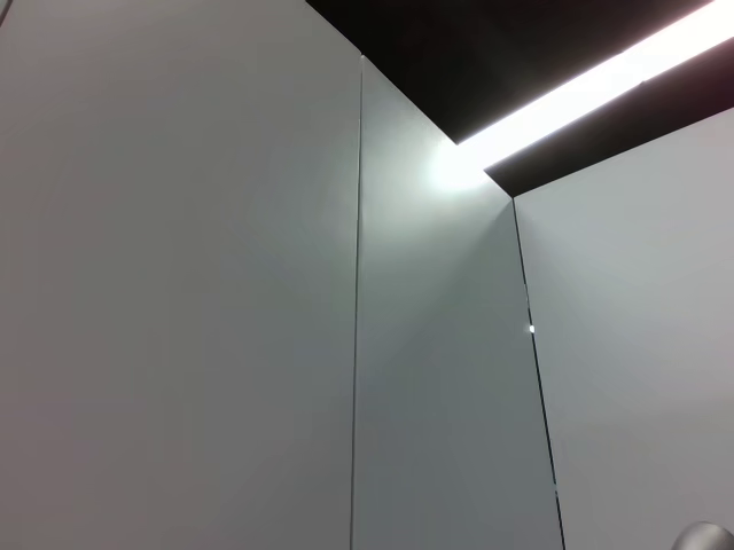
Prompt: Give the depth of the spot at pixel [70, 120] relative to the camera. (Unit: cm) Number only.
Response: 50.7

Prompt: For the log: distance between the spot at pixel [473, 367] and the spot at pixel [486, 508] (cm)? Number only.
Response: 17.6

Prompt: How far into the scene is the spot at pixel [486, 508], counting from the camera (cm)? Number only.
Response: 78.9

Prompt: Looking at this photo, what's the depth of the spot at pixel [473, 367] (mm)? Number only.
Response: 889

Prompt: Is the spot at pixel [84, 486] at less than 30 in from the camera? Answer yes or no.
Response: yes

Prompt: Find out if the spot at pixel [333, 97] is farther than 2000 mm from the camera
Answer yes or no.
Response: no

